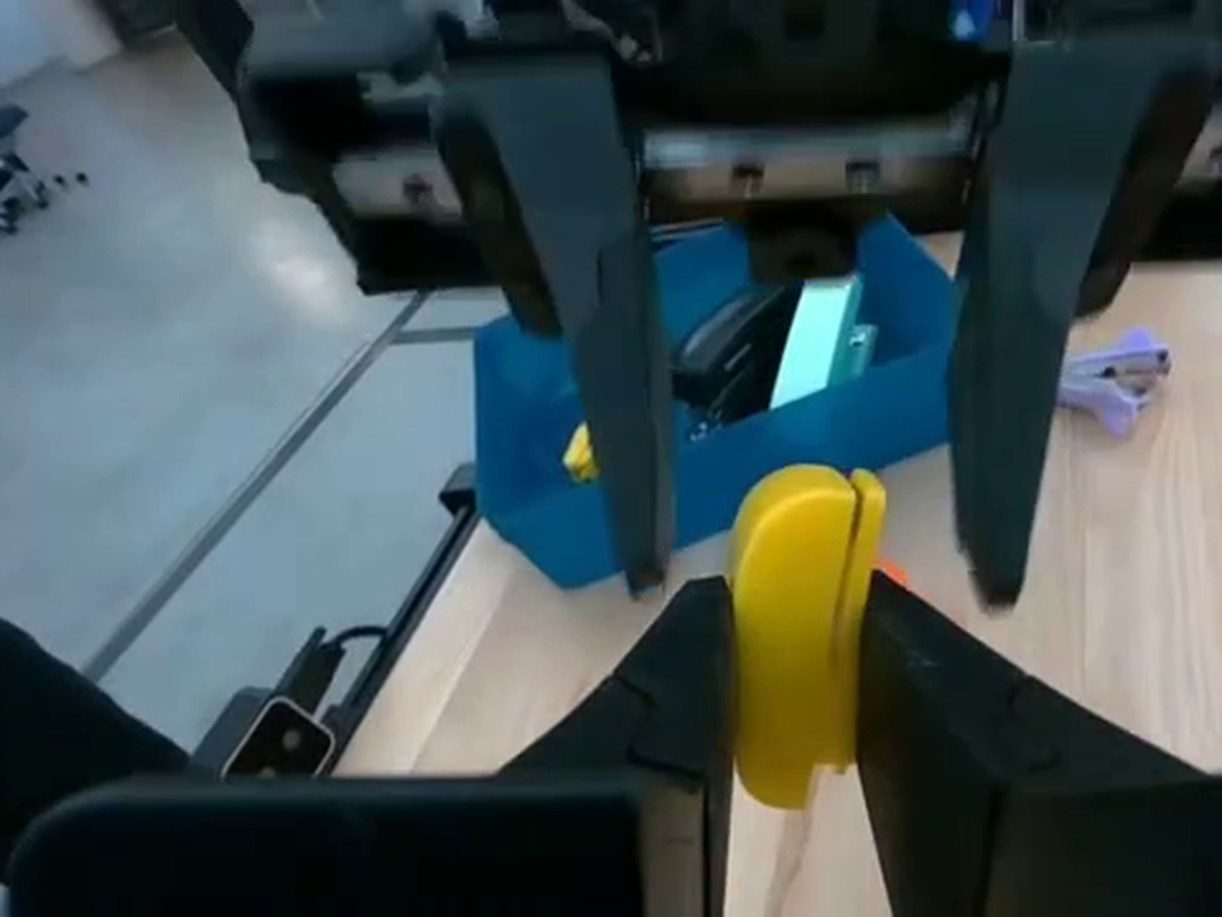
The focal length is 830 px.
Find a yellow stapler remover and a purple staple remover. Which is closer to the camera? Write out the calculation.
Yellow stapler remover: pixel (808, 531), depth: about 9.4 cm
Purple staple remover: pixel (1113, 378), depth: about 39.7 cm
Comparison: 9.4 < 39.7
Closer: yellow stapler remover
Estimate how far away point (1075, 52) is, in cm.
11.5
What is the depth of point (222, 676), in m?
1.688
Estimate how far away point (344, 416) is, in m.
2.282
